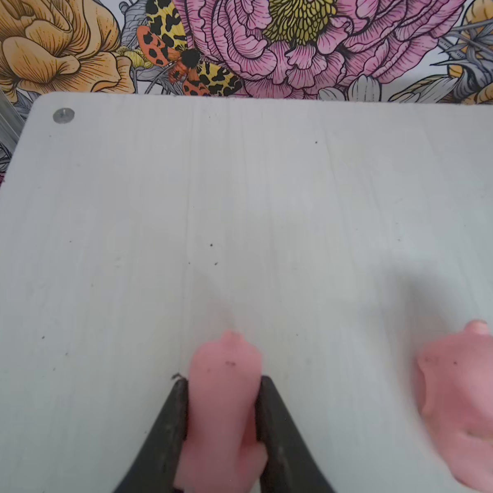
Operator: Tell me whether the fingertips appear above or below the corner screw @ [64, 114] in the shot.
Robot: below
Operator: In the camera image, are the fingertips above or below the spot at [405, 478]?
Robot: above
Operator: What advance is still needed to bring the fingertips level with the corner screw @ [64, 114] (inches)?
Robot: 4.5
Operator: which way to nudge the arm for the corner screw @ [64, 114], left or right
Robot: left
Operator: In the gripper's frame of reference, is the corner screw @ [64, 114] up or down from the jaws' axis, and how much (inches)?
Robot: 2.9 up
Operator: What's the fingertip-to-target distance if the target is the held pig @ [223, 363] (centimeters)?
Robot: 1.5
